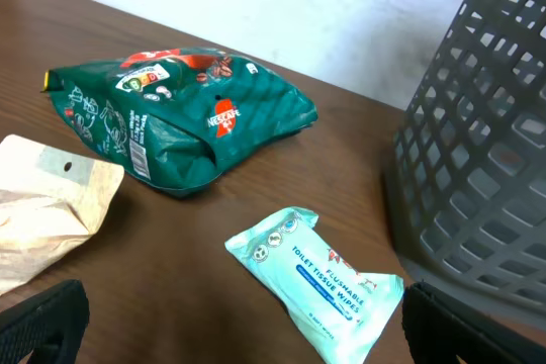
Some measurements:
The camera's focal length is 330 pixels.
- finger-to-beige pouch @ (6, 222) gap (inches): 7
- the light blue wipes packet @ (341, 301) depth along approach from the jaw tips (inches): 4
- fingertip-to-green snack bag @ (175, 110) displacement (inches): 2 to the left, then 0 up, then 8 forward
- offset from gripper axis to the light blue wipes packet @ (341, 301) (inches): 3 to the right, then 4 down
